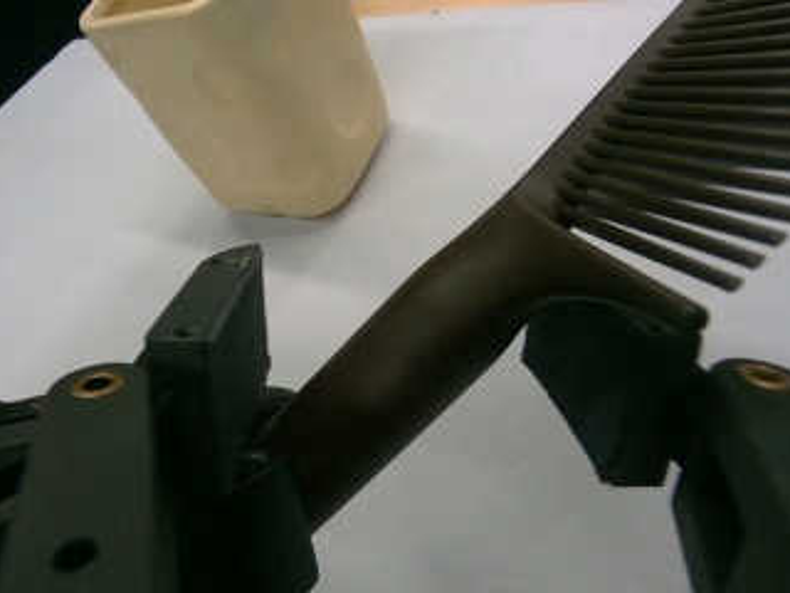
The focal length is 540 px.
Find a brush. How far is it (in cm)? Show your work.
Position in the image: (690, 164)
Endpoints: (516, 185), (667, 334)
Size in the image = √((667 − 516)² + (334 − 185)²) = 212 px
Real size ≈ 2.8 cm
Depth = focal length × real size / size in the image = 540 × 2.8 / 212 = 7.1 cm
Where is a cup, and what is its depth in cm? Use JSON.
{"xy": [250, 77], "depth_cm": 19.4}
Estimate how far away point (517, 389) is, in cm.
18.0
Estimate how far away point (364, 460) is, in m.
0.084
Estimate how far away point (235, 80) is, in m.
0.194
